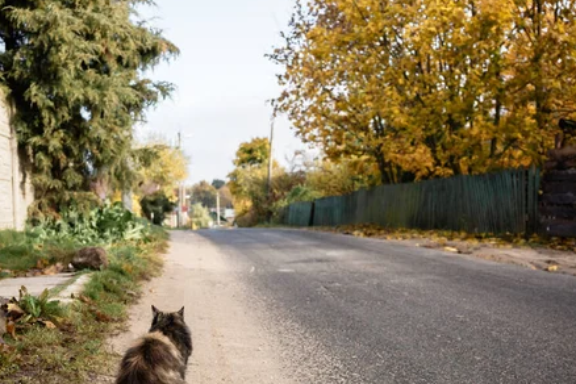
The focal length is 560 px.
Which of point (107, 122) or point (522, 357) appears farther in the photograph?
point (107, 122)

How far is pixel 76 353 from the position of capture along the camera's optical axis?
427 cm

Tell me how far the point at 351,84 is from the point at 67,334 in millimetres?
16510

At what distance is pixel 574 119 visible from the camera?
14994mm

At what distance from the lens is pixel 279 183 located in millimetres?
47889

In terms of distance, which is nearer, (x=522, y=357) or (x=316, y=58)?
(x=522, y=357)

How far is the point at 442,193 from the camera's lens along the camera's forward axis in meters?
18.5

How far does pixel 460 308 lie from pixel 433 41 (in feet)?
40.9

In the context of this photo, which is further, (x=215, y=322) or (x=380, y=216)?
(x=380, y=216)

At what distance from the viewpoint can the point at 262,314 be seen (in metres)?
6.21

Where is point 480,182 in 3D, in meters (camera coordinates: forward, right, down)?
(16.28, 5.55, -0.28)

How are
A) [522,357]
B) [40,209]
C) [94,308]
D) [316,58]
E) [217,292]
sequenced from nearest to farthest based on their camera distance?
[522,357], [94,308], [217,292], [40,209], [316,58]

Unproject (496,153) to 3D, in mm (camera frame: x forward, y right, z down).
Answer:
(18667, 6877, -1276)

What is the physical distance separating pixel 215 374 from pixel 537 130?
44.2 feet

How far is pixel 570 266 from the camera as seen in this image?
929 cm

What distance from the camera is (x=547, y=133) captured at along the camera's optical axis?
15.5 metres

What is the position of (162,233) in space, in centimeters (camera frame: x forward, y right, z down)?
(1870, -418, 138)

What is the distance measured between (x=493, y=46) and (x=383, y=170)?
31.2 feet

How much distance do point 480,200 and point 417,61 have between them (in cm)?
475

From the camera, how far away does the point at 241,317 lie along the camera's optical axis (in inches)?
241

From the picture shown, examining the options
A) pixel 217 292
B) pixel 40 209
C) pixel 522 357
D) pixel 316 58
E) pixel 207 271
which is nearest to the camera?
pixel 522 357

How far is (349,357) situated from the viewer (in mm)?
4529

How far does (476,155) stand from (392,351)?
542 inches
